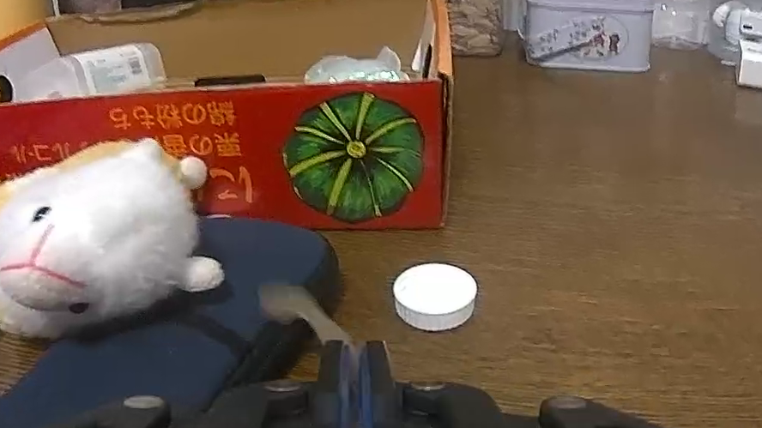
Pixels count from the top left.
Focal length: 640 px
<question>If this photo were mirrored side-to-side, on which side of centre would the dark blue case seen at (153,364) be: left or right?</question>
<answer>right</answer>
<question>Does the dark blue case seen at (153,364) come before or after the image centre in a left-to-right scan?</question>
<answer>before</answer>
